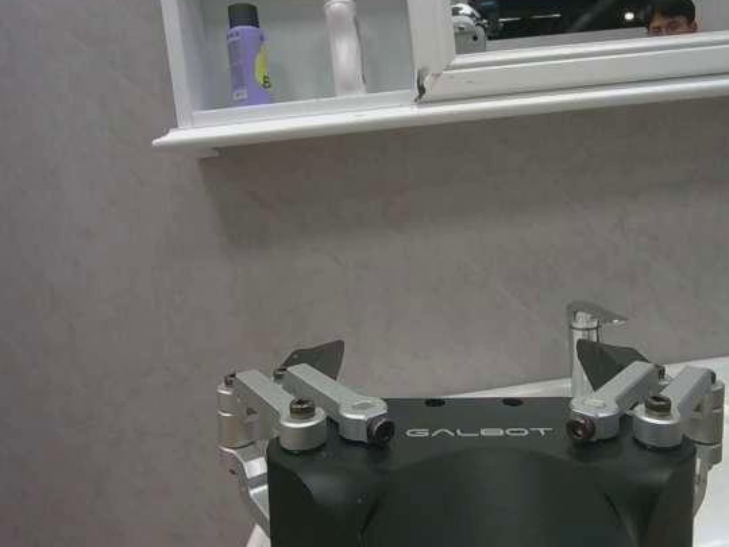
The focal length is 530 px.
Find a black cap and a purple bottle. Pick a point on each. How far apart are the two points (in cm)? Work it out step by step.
Black cap: at (240, 14), depth ≈ 60.7 cm
Purple bottle: at (247, 54), depth ≈ 60.8 cm
Gap in the image plane ≈ 4.7 cm
Depth gap = 60.8 - 60.7 = 0.1 cm
Total distance = sqrt(gap in the image plane^2 + depth gap^2) = sqrt(4.7^2 + 0.1^2) = 4.7 cm
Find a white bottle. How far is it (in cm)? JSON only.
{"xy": [340, 7], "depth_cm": 61.7}
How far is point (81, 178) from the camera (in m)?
0.69
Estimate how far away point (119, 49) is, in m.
0.68
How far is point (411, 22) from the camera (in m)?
0.60
